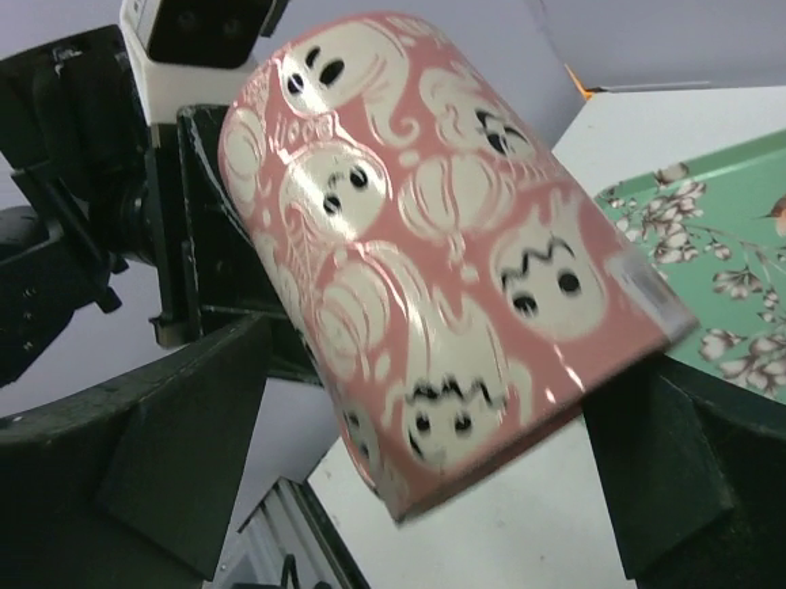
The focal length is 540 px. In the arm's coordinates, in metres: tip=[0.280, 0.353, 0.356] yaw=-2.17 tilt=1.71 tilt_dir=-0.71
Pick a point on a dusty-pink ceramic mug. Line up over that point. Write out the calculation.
Dusty-pink ceramic mug: pixel (463, 293)
Spot straight below the gripper: (421, 328)
Error right in the image ≈ 0.030 m
Error up in the image ≈ -0.027 m, ignoring height (the point only appears above the landing spot because of the viewpoint)
Image right, in the arm's axes = (cos(yaw), sin(yaw)) = (cos(-2.17), sin(-2.17)) = (-0.564, -0.826)
Image up, in the arm's axes = (-sin(yaw), cos(yaw)) = (0.826, -0.564)
Move = error right × image right + error up × image up = 0.030 × (-0.564, -0.826) + (-0.027) × (0.826, -0.564) = (-0.039, -0.010) m
Target = tip + move = (0.280, 0.353) + (-0.039, -0.010) = (0.241, 0.343) m
Distance to move = √((-0.039)² + (-0.010)²) = 0.040 m
Lined up before the move (within 0.02 m)? 0.040 ≥ 0.02, so no
